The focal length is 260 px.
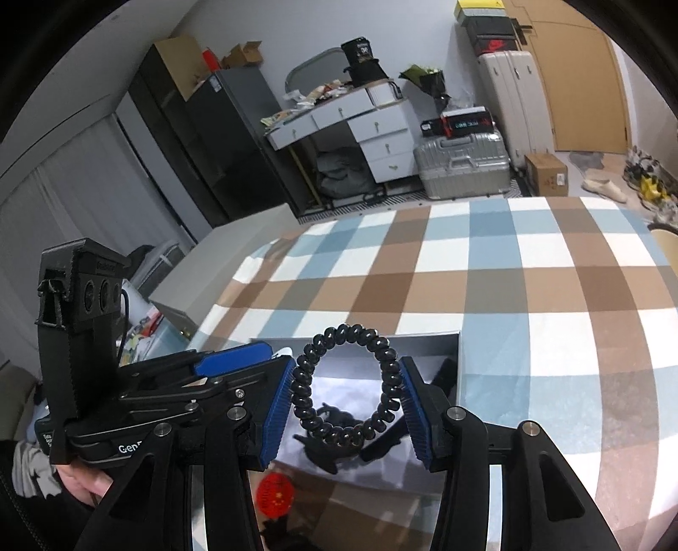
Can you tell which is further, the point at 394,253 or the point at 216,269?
the point at 216,269

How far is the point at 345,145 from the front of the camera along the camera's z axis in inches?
72.88

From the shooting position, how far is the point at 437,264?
296 mm

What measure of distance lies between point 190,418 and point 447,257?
0.30 m

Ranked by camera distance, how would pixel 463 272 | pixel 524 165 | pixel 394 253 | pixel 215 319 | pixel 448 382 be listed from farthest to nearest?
pixel 524 165
pixel 215 319
pixel 394 253
pixel 463 272
pixel 448 382

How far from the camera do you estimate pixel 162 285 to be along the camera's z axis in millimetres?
652

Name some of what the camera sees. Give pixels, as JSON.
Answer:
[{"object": "springy coil hair tie", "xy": [348, 388]}]

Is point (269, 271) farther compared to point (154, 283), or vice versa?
point (154, 283)

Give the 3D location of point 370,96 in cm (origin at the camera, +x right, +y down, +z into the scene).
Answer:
(13.3, -113.0, 117.1)

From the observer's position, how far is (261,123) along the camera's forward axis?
5.266 ft

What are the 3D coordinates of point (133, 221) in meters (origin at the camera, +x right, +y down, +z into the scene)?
(-2.609, -0.888, 2.309)

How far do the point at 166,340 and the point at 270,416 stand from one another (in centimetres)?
92.7

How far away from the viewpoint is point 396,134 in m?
1.31

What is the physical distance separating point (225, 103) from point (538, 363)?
2166 millimetres

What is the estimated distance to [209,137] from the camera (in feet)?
5.50

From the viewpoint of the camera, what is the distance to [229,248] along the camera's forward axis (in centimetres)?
55.5

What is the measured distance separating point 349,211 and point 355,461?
1668 millimetres

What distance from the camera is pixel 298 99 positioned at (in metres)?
1.39
